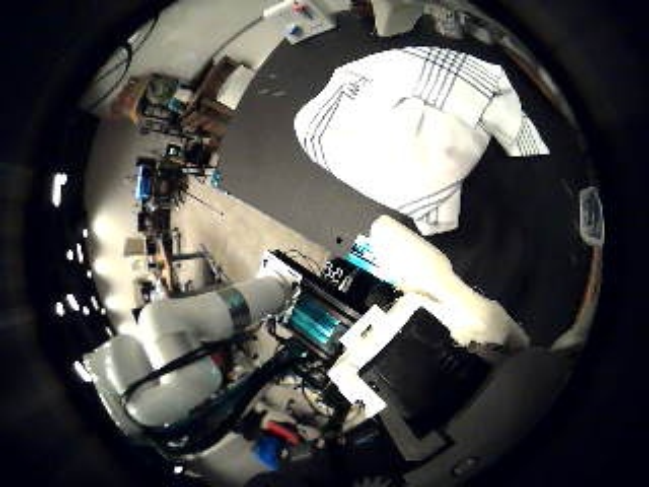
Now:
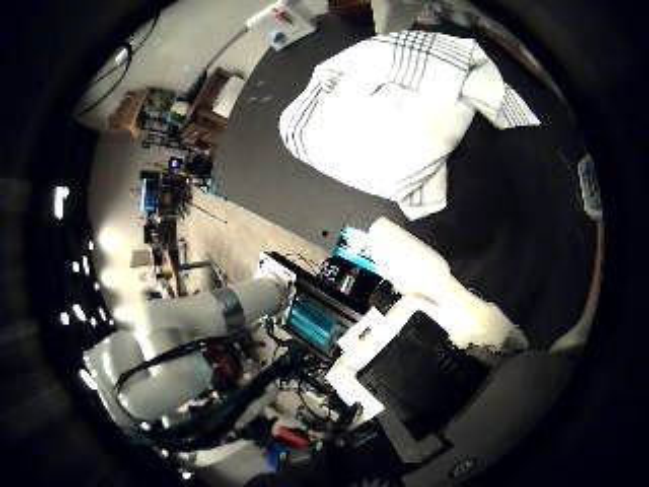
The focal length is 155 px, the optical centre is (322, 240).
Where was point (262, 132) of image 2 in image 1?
[274, 130]
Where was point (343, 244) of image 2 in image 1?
[354, 250]
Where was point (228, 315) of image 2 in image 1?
[234, 316]
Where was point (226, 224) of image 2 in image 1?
[222, 215]
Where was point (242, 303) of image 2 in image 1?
[249, 303]
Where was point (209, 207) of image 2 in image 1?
[205, 198]
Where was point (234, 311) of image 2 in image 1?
[240, 311]
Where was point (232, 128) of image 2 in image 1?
[240, 122]
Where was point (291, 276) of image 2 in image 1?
[296, 277]
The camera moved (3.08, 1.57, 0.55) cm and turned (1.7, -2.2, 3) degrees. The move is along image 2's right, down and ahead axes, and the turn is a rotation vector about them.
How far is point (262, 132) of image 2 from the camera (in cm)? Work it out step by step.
Match in image 1: (274, 130)
Lens distortion: too large to triangulate
Depth by eye ≈ 30.3 cm
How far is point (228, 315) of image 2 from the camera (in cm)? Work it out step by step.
Match in image 1: (234, 316)
Lens distortion: too large to triangulate
Depth by eye ≈ 24.7 cm
